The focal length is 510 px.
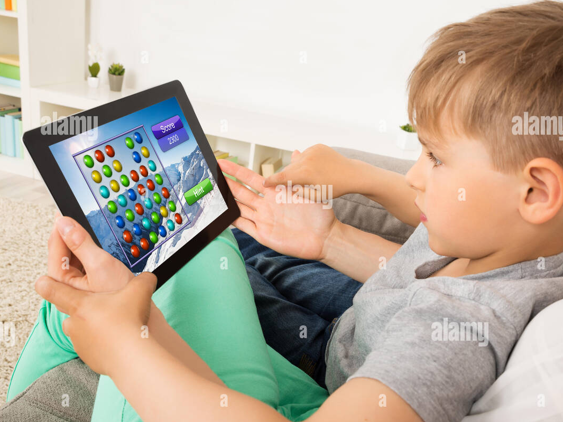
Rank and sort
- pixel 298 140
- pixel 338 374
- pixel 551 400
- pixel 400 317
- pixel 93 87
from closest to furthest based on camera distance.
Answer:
1. pixel 551 400
2. pixel 400 317
3. pixel 338 374
4. pixel 298 140
5. pixel 93 87

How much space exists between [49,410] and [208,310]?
228 millimetres

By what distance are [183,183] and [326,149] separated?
33cm

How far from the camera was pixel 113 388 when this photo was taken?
1.91 ft

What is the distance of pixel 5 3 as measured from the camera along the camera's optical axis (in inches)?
94.9

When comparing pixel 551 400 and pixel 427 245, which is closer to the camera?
pixel 551 400

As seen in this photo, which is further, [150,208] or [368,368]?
[150,208]

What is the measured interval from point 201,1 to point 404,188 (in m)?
1.78

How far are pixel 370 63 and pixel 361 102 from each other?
0.17m

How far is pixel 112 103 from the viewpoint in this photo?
0.72 m

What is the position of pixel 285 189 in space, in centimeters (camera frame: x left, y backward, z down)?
(-1, -98, -4)

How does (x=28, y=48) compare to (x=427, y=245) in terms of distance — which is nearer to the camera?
(x=427, y=245)

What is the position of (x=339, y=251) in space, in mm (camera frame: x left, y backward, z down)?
(-112, -983, 78)

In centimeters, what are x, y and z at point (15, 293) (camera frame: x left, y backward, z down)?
(82, -162, 26)

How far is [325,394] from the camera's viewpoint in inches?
28.2

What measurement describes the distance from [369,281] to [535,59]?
390 mm

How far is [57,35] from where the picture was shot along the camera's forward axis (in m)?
2.47

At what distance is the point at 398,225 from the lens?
1175 mm

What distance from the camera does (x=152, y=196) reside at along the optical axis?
29.9 inches

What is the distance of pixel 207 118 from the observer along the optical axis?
2236 millimetres

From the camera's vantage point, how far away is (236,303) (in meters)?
0.70

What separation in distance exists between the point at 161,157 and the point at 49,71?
203cm

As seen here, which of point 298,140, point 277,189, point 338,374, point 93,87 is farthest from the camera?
point 93,87
